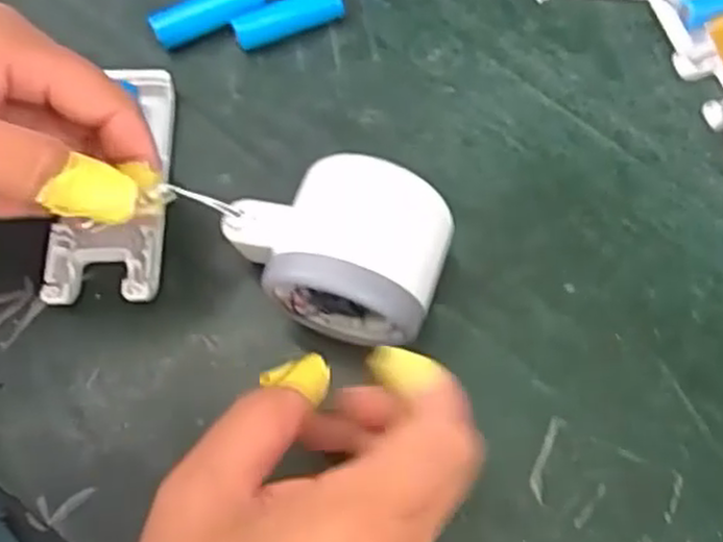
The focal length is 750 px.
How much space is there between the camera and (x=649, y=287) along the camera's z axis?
307mm

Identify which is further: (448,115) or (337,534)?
(448,115)

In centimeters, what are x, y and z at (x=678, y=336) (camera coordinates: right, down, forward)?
(13.3, 2.7, 29.7)

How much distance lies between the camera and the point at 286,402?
9.72 inches

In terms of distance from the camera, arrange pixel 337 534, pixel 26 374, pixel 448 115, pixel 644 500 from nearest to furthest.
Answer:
pixel 337 534 < pixel 644 500 < pixel 26 374 < pixel 448 115

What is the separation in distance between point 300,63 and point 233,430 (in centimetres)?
19.0

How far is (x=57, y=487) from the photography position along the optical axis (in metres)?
0.291

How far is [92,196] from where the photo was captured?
26.7 centimetres

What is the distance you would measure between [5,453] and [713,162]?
12.33 inches

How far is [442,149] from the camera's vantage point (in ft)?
1.114

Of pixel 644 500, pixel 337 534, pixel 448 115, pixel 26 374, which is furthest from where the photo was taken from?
pixel 448 115

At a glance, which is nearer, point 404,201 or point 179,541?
point 179,541

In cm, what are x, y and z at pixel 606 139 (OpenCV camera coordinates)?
(11.3, -6.1, 33.3)

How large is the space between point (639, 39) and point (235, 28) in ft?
0.627

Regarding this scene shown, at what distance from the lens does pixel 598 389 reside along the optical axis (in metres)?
0.292

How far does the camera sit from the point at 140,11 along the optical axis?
1.235 feet

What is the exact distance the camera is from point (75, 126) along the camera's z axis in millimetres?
289

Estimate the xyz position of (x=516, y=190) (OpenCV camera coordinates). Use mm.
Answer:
(70, -36, 328)

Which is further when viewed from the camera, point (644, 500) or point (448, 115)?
point (448, 115)

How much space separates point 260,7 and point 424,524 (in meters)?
0.248

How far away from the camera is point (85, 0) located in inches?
15.13

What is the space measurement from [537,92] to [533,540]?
7.91 inches

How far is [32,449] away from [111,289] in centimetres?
6.8
